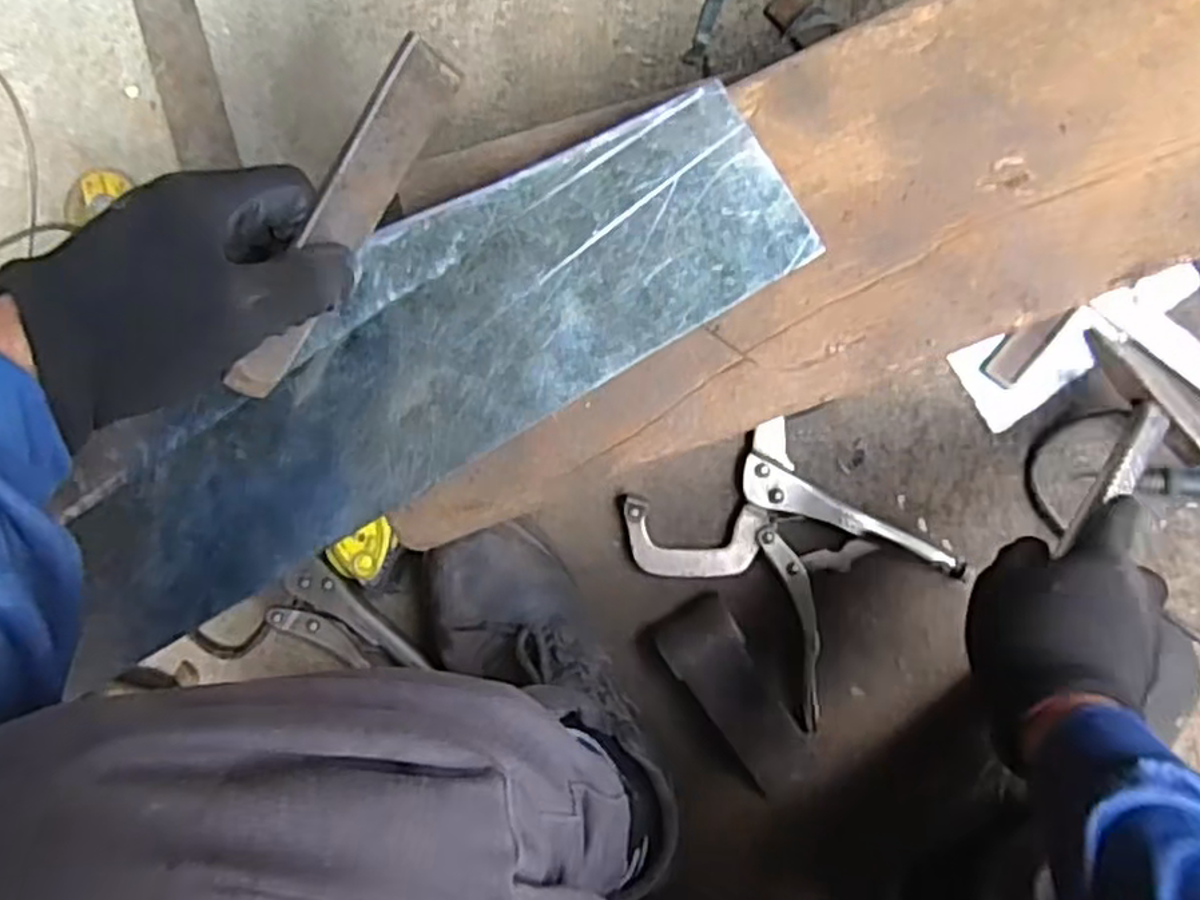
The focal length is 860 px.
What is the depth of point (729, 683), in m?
0.619
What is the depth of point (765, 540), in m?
0.633
